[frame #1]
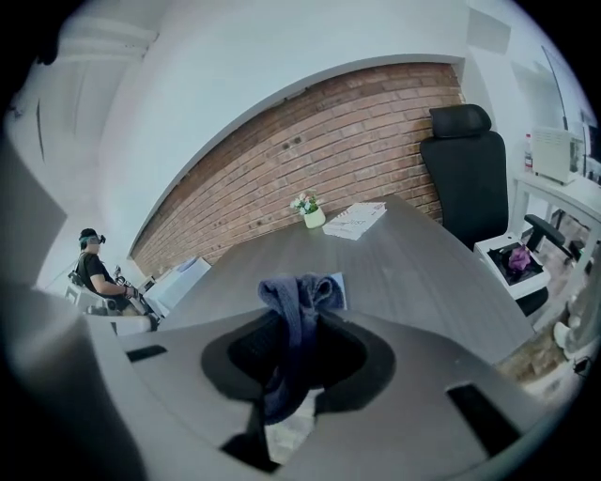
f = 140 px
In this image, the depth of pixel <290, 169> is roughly seventy-five centimetres.
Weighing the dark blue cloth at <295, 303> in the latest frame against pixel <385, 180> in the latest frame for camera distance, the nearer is the dark blue cloth at <295, 303> in the latest frame.
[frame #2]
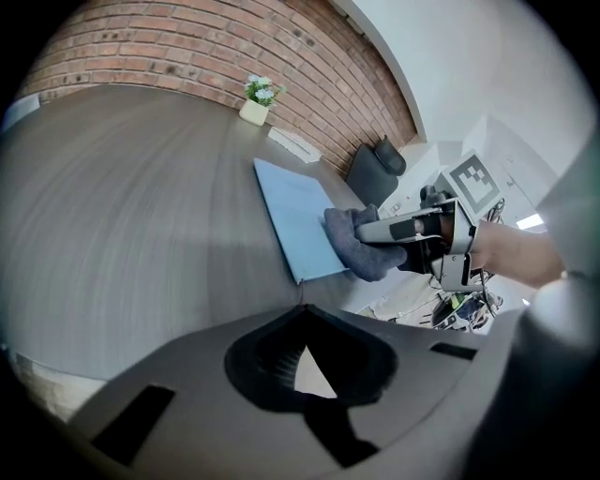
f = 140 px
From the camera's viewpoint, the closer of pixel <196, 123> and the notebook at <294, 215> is the notebook at <294, 215>.
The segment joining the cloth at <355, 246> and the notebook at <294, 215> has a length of nine centimetres.
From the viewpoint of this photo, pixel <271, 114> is fifty-four centimetres away.
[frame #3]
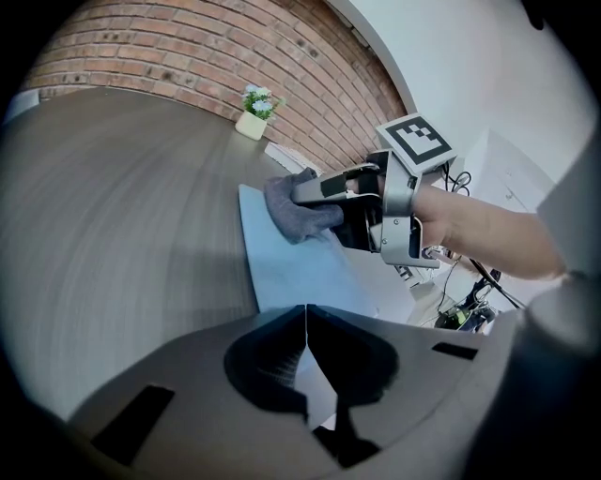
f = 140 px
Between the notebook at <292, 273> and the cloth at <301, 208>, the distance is eight centimetres.
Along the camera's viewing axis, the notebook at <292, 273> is fourteen centimetres out.
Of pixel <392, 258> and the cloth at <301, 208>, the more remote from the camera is the cloth at <301, 208>.
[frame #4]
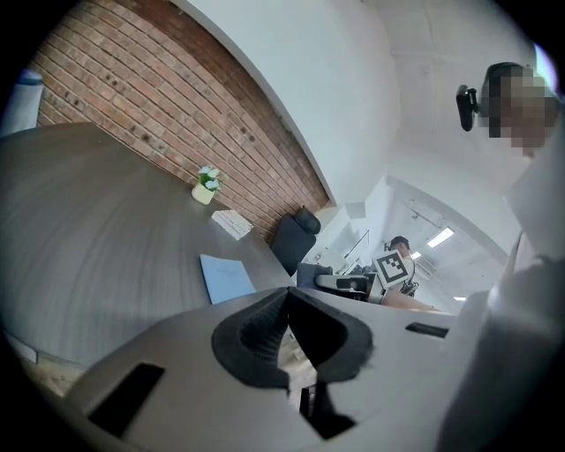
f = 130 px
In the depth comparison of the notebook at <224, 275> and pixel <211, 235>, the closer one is the notebook at <224, 275>.
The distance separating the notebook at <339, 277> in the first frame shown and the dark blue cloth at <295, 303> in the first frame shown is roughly twenty-eight centimetres.
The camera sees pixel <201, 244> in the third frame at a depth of eleven centimetres.
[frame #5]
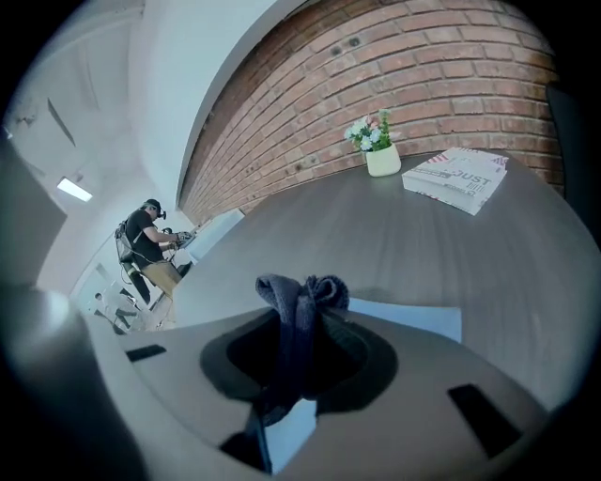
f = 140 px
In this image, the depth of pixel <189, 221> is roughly three hundred forty-one centimetres.
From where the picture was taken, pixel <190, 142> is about seventy-nine centimetres away.
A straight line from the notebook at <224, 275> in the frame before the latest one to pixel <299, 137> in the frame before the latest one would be eighty-seven centimetres long.
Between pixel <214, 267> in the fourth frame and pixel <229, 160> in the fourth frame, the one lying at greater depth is pixel <229, 160> in the fourth frame.
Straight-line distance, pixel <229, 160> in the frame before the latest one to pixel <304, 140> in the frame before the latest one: forty-eight centimetres.
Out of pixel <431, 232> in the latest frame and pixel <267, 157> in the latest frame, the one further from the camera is pixel <267, 157> in the latest frame.
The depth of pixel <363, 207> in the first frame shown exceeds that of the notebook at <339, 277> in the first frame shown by twenty-six centimetres.
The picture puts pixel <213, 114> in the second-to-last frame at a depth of fifty-three centimetres.
